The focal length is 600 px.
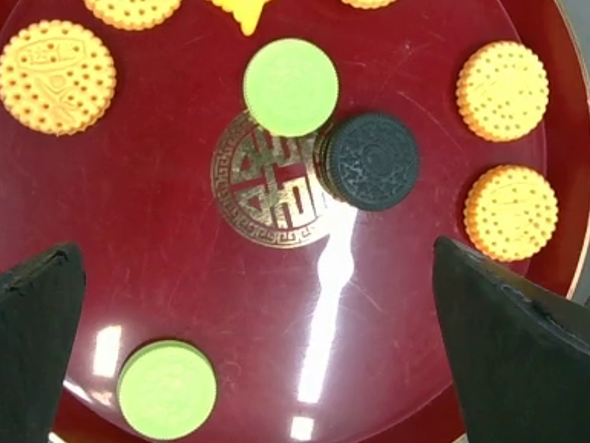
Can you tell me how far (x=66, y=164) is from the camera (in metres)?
0.255

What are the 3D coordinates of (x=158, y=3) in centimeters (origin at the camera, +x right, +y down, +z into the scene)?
(-5.8, -9.3, 24.6)

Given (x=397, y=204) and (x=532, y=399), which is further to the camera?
(x=397, y=204)

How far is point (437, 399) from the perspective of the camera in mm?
313

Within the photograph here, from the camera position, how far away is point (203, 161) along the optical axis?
0.887ft

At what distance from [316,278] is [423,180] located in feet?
0.235

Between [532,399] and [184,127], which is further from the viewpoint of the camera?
[184,127]

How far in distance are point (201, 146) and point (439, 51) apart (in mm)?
125

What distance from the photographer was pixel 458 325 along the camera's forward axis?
12.8cm

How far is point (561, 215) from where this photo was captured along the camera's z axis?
309 mm

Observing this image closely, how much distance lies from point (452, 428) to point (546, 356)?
0.223m

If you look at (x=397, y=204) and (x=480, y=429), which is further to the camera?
(x=397, y=204)

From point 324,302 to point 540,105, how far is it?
14.4 centimetres

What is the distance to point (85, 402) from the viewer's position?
0.269m

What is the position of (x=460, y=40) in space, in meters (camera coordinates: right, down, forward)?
(0.081, -0.089, 0.294)

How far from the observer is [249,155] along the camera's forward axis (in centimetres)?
27.5

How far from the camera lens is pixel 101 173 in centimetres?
25.9
